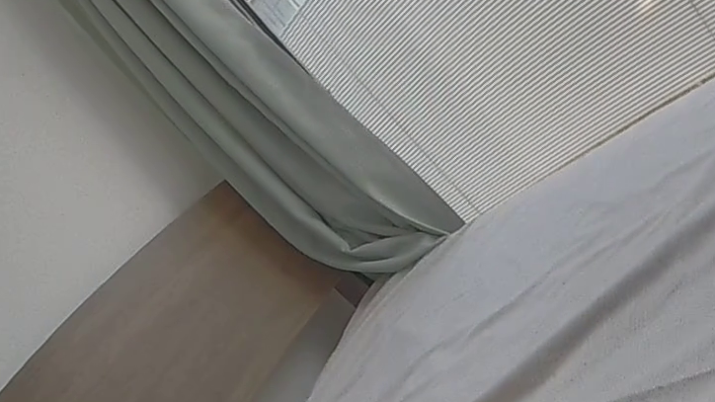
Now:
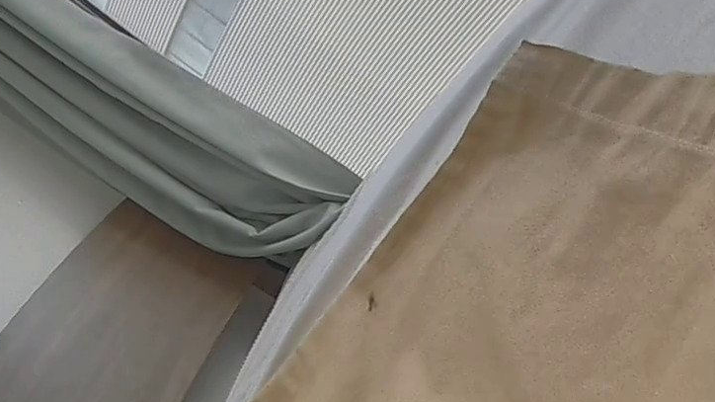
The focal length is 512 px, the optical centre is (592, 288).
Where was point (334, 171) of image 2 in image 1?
[433, 203]
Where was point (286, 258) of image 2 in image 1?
[373, 275]
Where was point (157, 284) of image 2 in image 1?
[244, 278]
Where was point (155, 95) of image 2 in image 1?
[274, 97]
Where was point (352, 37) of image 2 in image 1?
[479, 85]
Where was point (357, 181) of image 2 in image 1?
[454, 217]
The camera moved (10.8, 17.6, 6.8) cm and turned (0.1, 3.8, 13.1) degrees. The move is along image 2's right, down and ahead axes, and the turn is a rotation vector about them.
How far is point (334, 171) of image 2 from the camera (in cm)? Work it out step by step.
Match in image 1: (433, 203)
Lens distortion: too large to triangulate
Estimated depth ≈ 111.9 cm
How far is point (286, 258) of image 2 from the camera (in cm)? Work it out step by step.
Match in image 1: (373, 275)
Lens distortion: too large to triangulate
Estimated depth ≈ 112.8 cm
